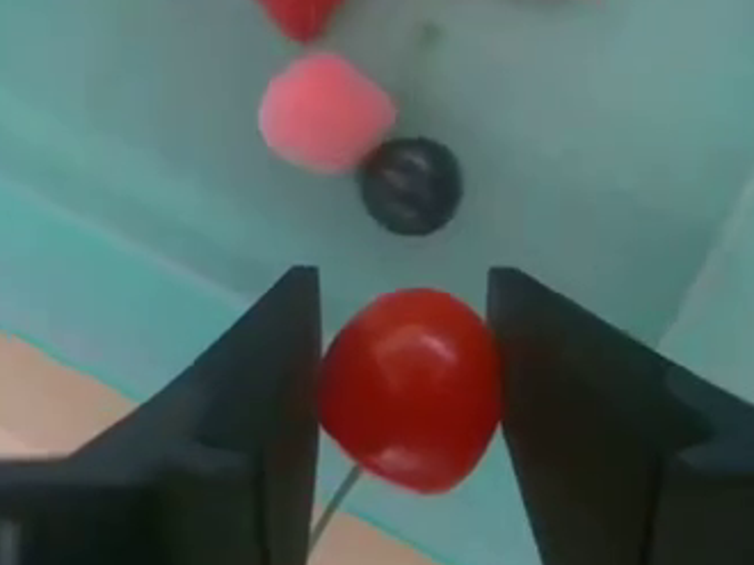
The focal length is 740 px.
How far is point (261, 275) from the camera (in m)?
0.211
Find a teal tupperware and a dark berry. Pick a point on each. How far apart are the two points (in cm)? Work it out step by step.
Teal tupperware: at (707, 149), depth ≈ 19.4 cm
Dark berry: at (410, 186), depth ≈ 18.5 cm
Gap across the image ≈ 8.0 cm
Depth gap = 19.4 − 18.5 = 0.9 cm
Total distance = √(gap across the image² + depth gap²) = √(8.0² + 0.9²) = 8.1 cm
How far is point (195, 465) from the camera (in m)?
0.053
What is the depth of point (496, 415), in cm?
9.6
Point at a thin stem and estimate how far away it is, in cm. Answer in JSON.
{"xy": [337, 502], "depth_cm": 21.1}
